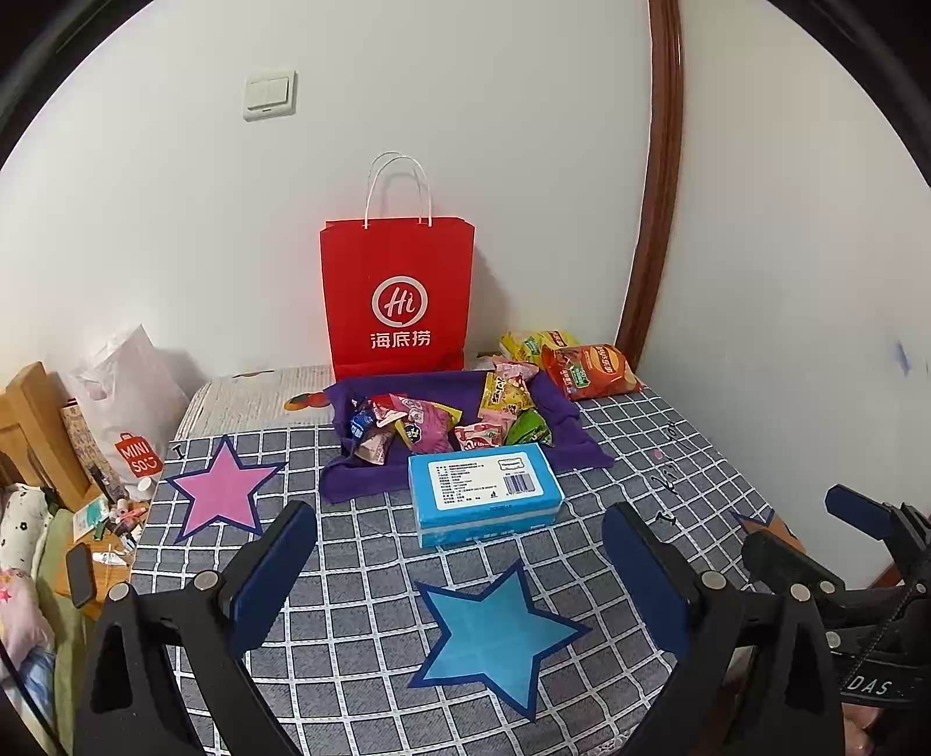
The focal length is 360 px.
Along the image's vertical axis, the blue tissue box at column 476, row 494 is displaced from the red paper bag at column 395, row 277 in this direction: down.
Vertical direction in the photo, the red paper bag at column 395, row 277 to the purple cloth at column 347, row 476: down.
